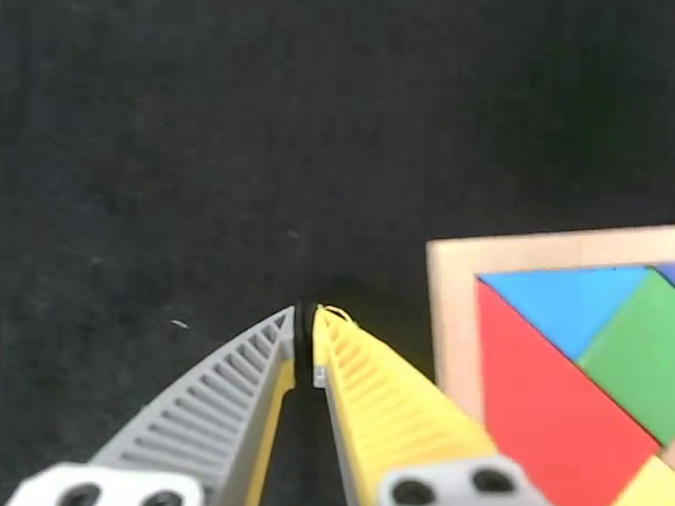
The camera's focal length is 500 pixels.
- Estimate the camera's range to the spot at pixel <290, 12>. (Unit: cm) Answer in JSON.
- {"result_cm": 13.9}
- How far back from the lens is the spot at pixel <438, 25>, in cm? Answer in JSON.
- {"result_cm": 14.2}
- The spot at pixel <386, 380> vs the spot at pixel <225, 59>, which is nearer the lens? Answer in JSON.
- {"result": "spot at pixel <386, 380>"}
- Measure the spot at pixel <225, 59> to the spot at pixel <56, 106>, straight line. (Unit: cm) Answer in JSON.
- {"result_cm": 4.8}
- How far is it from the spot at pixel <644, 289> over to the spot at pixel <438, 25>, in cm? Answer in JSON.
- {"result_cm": 9.4}
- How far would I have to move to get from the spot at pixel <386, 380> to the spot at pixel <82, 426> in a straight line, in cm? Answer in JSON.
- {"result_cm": 8.7}
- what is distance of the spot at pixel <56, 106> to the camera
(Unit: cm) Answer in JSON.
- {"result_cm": 13.4}
